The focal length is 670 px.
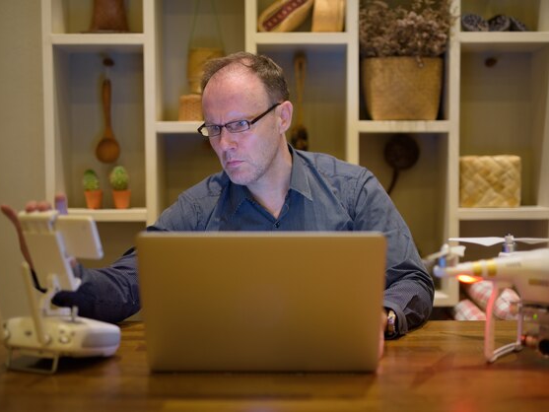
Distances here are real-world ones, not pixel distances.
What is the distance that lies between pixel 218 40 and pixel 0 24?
0.96m

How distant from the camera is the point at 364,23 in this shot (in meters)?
2.67

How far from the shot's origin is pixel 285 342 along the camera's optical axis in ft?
3.79

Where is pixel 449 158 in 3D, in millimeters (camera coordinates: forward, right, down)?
(2693, 709, -193)

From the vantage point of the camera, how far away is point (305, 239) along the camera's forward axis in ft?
3.58

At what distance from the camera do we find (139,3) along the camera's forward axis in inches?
116

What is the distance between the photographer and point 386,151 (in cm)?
295

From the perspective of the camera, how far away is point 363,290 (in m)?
1.11

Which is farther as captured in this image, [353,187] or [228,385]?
[353,187]

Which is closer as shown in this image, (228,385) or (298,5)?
(228,385)

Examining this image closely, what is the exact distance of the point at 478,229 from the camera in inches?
118

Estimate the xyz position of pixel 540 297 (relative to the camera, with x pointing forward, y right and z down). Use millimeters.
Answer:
(1229, 491, 168)

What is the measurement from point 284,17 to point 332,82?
0.40m

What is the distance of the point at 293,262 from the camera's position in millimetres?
1097

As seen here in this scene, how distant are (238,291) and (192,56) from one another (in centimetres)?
189

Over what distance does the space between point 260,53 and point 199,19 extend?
34 centimetres

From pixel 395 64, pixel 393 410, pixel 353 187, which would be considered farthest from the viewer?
pixel 395 64

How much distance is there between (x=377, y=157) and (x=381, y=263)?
1958mm

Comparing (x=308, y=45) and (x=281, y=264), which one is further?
(x=308, y=45)

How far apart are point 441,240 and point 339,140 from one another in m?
0.63

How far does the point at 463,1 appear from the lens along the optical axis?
9.68ft

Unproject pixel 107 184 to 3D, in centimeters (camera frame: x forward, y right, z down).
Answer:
(299, -74, -9)

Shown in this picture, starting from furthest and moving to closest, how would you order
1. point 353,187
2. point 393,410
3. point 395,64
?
point 395,64
point 353,187
point 393,410
